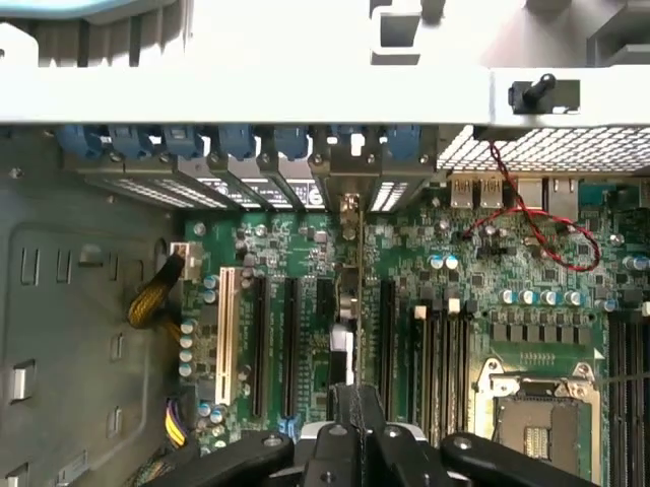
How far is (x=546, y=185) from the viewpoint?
9.07 inches

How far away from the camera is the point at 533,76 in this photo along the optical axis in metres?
0.11

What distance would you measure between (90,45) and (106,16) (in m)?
0.03

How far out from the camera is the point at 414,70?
4.43 inches

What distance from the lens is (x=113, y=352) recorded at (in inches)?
8.07

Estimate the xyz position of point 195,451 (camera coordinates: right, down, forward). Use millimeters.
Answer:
(-67, 107, 208)

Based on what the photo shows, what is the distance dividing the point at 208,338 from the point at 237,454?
0.19 metres

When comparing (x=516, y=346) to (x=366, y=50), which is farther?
(x=366, y=50)

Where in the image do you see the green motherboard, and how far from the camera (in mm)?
[467, 304], 241 mm

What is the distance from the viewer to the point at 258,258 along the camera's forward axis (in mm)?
267

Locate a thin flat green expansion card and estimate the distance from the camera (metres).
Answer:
(350, 294), 0.201 metres

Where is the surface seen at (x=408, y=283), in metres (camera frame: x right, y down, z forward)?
(0.055, 0.023, 0.261)

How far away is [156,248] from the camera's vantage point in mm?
249

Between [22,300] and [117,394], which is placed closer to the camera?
[22,300]

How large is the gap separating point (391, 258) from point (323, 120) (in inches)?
6.31

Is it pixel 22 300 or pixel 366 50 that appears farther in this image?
pixel 366 50

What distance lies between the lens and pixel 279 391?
0.26m

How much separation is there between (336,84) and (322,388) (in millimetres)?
201

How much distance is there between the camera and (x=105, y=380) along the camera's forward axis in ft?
0.65
